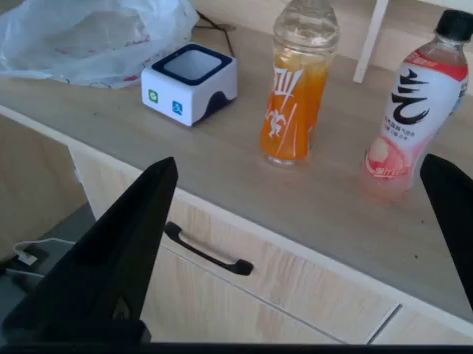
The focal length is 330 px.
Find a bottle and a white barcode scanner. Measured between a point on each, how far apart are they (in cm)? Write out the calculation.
Bottle: pixel (431, 85), depth ≈ 29.2 cm
White barcode scanner: pixel (188, 83), depth ≈ 43.6 cm
Difference in the image plane ≈ 25.8 cm
Depth difference = 43.6 - 29.2 = 14.4 cm
Distance = √(difference in the image plane² + depth difference²) = √(25.8² + 14.4²) = 29.5 cm
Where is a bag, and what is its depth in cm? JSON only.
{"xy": [74, 41], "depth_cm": 63.3}
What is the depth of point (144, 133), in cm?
46.0
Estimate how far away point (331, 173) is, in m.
0.44
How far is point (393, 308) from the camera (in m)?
0.35
